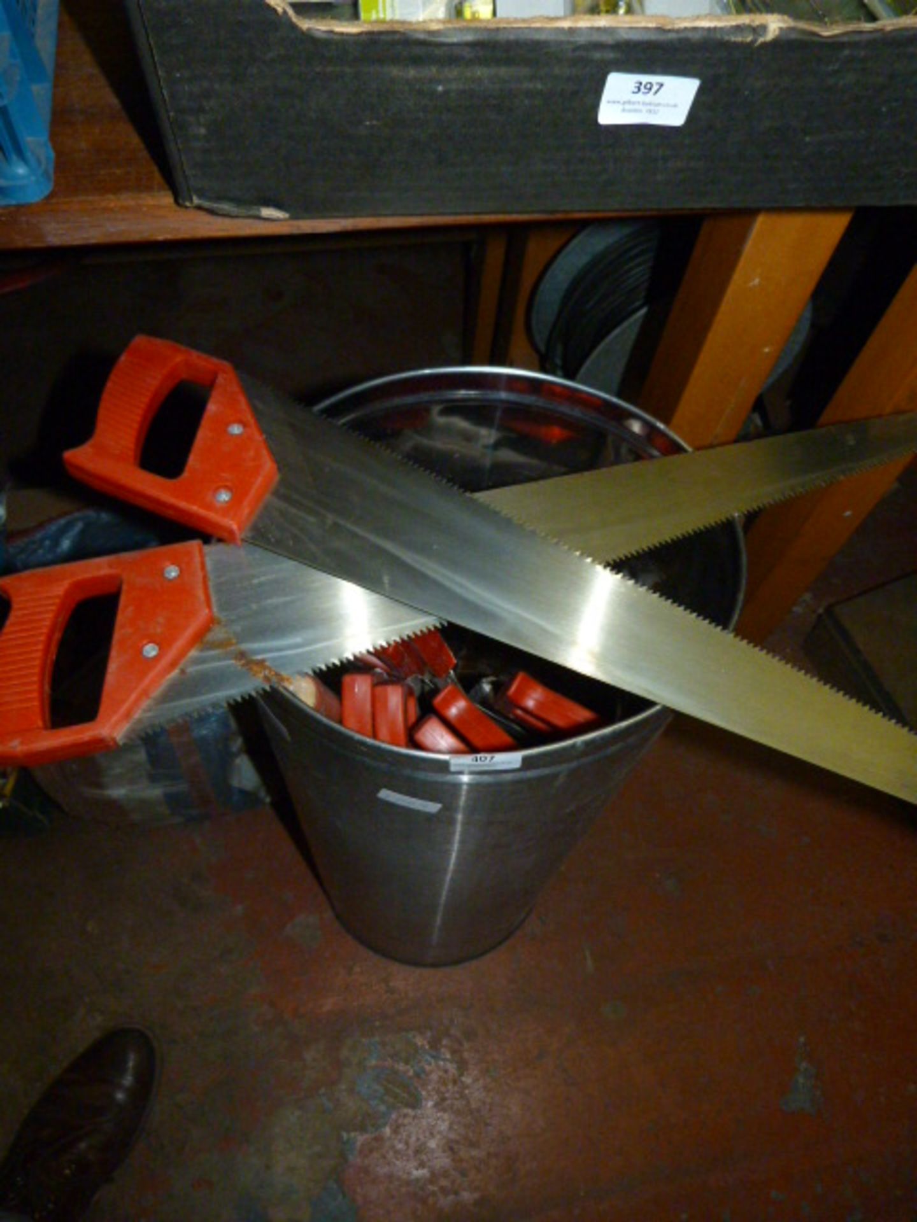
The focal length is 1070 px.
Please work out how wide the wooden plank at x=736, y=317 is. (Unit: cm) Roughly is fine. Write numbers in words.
eight centimetres
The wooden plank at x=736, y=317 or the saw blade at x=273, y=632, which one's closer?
the saw blade
